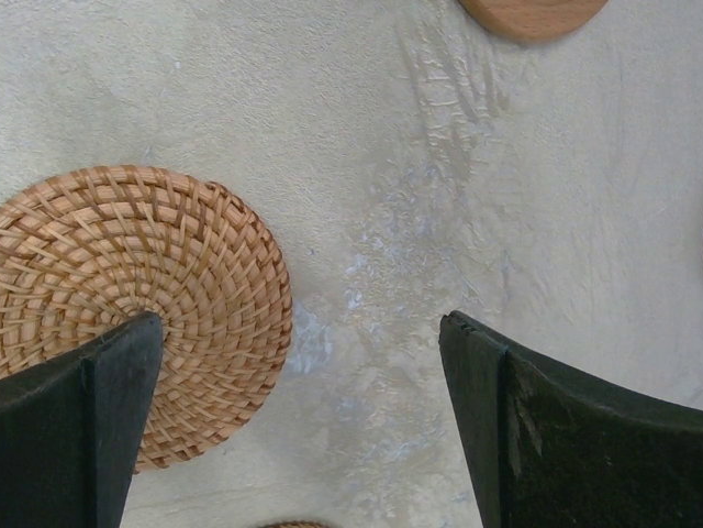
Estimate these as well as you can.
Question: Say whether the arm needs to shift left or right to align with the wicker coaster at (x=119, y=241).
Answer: left

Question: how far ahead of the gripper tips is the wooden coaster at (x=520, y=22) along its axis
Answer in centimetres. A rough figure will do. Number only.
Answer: 9

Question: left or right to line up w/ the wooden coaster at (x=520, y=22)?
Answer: right

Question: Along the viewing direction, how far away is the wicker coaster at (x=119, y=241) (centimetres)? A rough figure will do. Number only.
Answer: 14

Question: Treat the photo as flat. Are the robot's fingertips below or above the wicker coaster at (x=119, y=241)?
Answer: below

